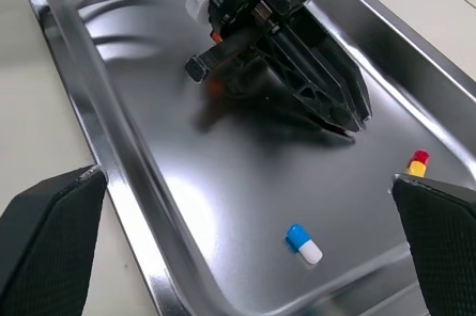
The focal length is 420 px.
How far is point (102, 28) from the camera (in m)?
0.281
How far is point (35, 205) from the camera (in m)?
0.072
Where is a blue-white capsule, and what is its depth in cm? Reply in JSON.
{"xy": [300, 241], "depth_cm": 19.5}
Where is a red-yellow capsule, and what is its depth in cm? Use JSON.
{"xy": [418, 164], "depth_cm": 22.6}
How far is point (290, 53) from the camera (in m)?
0.228
